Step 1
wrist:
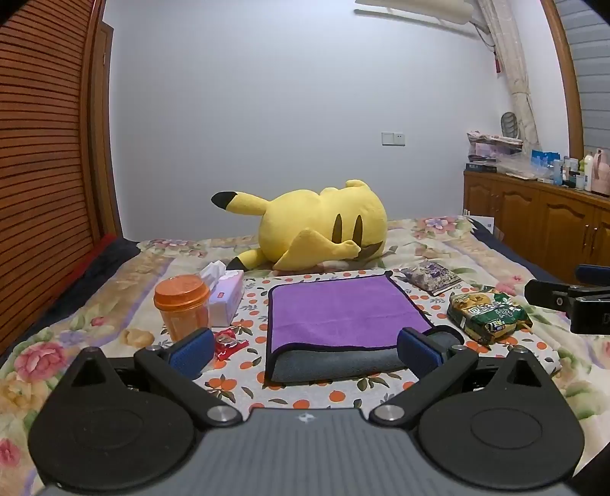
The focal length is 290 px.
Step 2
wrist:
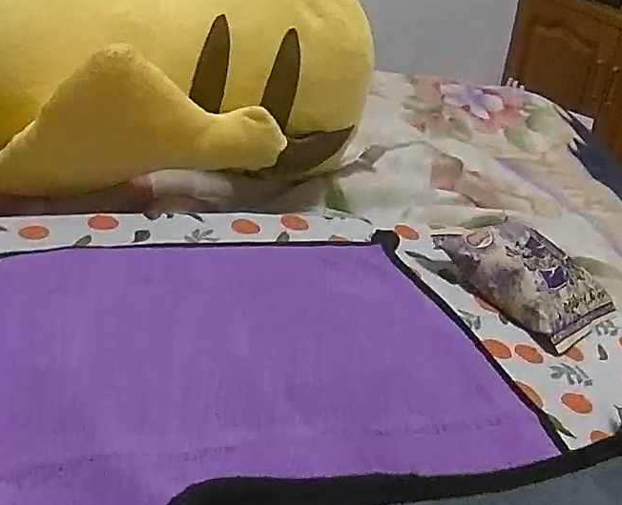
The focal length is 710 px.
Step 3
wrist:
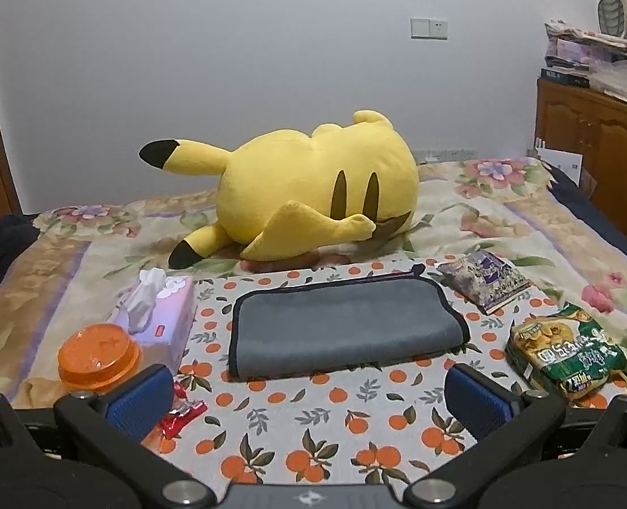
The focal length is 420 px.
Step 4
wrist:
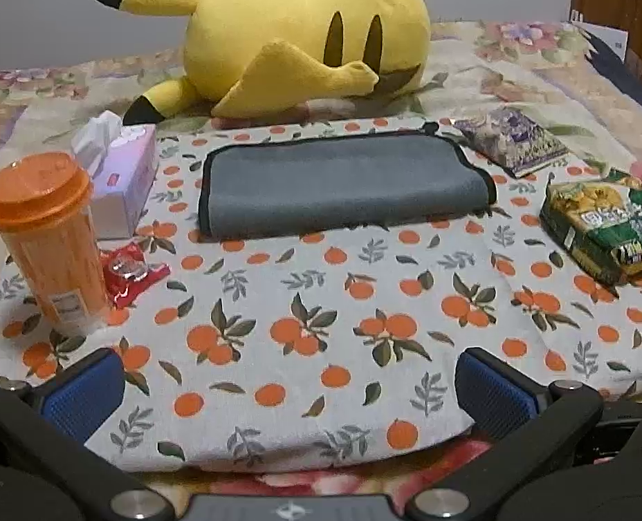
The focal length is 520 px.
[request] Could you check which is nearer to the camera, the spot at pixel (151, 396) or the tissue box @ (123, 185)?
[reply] The spot at pixel (151, 396).
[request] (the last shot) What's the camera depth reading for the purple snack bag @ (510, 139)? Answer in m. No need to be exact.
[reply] Approximately 0.6 m.
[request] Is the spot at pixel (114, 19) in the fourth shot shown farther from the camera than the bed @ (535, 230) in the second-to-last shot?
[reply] Yes.
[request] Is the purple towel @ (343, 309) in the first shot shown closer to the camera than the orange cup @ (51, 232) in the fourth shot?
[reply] No.
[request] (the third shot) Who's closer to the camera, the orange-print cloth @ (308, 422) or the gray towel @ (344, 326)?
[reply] The orange-print cloth.
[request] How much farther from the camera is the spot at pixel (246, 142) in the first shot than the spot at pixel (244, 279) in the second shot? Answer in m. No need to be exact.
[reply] 1.3 m.
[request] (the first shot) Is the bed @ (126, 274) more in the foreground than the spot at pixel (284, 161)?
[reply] Yes.
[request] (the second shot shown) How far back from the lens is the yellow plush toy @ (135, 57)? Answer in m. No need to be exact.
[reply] Approximately 0.5 m.
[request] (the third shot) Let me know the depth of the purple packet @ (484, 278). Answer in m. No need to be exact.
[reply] Approximately 0.6 m.
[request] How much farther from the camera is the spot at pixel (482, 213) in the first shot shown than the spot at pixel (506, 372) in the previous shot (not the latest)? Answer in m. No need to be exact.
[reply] 1.2 m.
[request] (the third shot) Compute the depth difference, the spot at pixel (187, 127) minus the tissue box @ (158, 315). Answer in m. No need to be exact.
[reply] Approximately 1.2 m.
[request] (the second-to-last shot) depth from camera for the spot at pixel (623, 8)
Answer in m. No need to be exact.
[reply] Approximately 1.3 m.
